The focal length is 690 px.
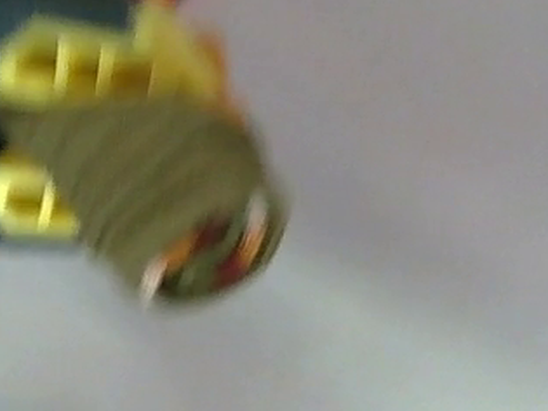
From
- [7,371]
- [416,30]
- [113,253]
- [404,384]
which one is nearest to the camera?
[113,253]

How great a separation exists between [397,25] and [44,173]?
0.245m

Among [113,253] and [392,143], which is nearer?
[113,253]

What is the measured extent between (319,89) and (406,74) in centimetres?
5.2

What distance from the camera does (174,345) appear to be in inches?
14.94

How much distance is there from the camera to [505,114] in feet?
1.026

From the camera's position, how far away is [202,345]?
14.48 inches

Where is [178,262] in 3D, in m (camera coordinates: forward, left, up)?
(0.163, 0.023, -0.014)

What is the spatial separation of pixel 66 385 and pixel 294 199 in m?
0.188

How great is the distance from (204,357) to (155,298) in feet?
0.676

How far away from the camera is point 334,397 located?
31.2 centimetres

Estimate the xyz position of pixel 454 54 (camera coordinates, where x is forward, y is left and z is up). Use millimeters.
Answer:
(339, -89, 74)

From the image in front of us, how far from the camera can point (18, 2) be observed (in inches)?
6.79

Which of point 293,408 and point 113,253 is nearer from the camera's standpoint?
point 113,253

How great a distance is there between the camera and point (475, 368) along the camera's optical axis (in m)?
0.281

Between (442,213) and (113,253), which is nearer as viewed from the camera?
(113,253)

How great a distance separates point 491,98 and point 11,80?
223 mm

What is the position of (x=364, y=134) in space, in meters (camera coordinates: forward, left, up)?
(0.354, -0.047, 0.036)

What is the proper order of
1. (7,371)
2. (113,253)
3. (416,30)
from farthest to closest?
1. (7,371)
2. (416,30)
3. (113,253)

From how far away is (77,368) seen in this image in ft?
1.373

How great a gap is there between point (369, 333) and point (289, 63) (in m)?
0.171

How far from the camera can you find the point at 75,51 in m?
0.177

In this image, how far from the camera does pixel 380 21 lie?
374 millimetres
